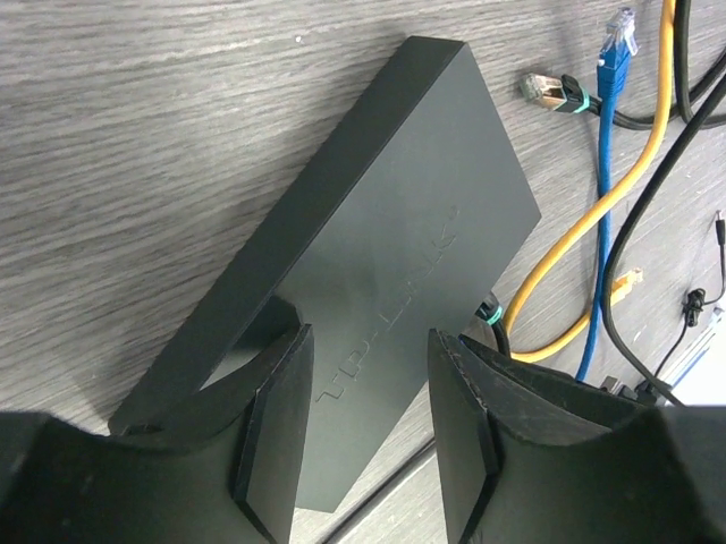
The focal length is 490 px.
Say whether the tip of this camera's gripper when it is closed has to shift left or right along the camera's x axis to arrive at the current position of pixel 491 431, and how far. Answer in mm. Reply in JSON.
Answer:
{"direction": "right", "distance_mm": 18}

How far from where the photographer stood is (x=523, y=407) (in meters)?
0.081

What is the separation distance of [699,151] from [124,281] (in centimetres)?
43.9

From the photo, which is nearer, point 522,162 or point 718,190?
point 522,162

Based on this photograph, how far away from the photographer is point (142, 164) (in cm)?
12.8

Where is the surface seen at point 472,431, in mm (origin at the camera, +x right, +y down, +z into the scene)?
(17, 25, 77)

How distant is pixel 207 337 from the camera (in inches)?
5.72

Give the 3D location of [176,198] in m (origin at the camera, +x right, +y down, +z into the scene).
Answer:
(-0.052, -0.020, 0.137)

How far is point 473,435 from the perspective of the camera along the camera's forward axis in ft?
0.247

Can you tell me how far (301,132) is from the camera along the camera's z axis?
15.4 centimetres

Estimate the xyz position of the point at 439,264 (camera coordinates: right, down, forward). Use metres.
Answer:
(0.029, -0.003, 0.184)

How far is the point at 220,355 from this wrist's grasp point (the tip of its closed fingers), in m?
0.043

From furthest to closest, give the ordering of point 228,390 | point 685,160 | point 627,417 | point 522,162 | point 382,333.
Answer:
point 685,160, point 522,162, point 627,417, point 382,333, point 228,390

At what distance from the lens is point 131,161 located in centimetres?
12.6

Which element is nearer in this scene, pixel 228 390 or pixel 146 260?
pixel 228 390

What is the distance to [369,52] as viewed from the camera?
15.8 centimetres

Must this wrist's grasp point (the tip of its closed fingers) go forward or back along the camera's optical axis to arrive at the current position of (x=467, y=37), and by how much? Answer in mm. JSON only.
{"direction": "forward", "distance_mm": 33}

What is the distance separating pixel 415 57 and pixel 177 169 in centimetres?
8.2

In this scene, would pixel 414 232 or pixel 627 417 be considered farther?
pixel 627 417

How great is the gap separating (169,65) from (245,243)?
0.055m

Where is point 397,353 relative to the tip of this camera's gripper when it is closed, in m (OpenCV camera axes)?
(0.012, 0.013, 0.040)

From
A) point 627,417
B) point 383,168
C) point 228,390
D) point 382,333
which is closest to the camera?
point 228,390

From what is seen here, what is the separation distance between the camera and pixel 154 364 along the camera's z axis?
152 mm

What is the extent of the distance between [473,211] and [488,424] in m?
0.122

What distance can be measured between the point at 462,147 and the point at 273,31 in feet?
0.231

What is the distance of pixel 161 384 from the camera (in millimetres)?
146

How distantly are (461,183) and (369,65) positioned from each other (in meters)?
0.050
